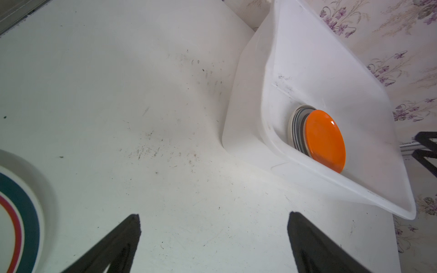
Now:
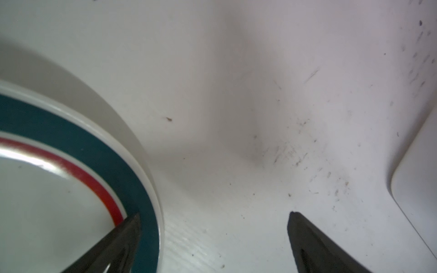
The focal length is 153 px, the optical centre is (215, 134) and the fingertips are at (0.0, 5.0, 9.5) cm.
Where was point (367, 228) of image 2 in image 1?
[223, 175]
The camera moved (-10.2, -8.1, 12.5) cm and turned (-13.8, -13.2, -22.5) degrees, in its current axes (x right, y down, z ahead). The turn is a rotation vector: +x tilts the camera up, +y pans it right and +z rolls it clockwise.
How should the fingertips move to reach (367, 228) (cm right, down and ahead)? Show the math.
Match in image 1: (223, 175)
Lens distortion: small
Corrected for the turn = (223, 175) rotated by (13.8, 13.2, 22.5) degrees = (248, 145)
Shift in x = 248 - 367 = -119 px
Pixels from centre = 248 - 215 = 33 px
Depth = (focal length * move right - pixels from centre * move ahead) / shift = (153 * (-10.2) - 33 * 12.5) / (-119) = (-1560.6 - 412.5) / (-119) = -1973.1 / (-119) = 16.6 cm
Right of the camera ~ 16.5 cm
Down from the camera ~ 9.5 cm
Offset = (right, down, depth) - fingertips = (16.5, 9.5, 16.6) - (0.0, 5.0, 9.5) = (16.5, 4.5, 7.1) cm
Would closing now pinch that exact spot? no
